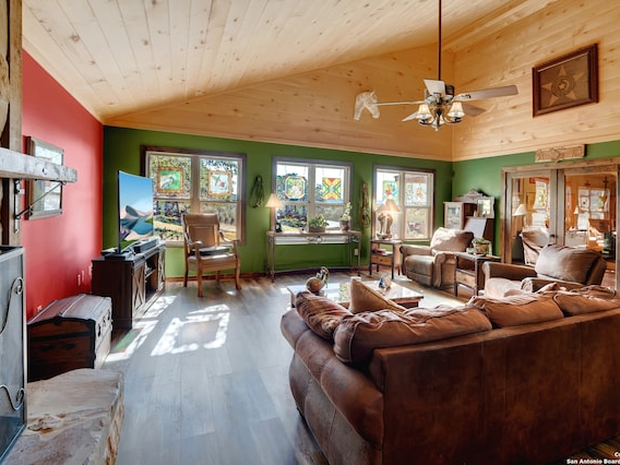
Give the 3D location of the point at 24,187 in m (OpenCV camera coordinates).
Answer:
(-2.39, -0.38, 2.83)

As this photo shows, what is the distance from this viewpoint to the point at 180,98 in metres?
5.28

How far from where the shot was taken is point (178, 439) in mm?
1874

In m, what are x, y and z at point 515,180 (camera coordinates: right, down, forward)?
(3.78, -0.95, 6.17)

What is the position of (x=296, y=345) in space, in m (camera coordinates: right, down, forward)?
(-0.07, 0.61, 1.81)

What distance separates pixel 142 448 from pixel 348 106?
6.21 meters

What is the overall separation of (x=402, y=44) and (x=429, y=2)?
5.86ft

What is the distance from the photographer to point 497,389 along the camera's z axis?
148 cm

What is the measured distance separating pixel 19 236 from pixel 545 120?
271 inches

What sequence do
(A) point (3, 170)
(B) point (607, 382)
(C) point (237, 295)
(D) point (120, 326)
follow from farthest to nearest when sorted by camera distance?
1. (C) point (237, 295)
2. (D) point (120, 326)
3. (B) point (607, 382)
4. (A) point (3, 170)

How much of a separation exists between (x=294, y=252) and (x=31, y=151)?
4.29m

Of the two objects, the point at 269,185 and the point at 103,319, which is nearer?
the point at 103,319

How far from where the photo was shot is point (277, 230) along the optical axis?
6.19 meters

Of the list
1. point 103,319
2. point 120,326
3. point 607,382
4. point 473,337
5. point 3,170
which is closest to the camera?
point 3,170

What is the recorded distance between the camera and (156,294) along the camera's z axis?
14.4 ft

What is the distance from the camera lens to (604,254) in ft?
16.0

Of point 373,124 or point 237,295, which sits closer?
point 237,295

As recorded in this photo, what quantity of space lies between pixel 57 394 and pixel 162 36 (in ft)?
9.31

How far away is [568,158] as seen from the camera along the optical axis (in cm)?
528

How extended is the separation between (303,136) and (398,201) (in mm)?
2524

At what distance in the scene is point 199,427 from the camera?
1982 mm

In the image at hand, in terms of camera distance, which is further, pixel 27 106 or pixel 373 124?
pixel 373 124

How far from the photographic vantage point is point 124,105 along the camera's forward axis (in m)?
4.69
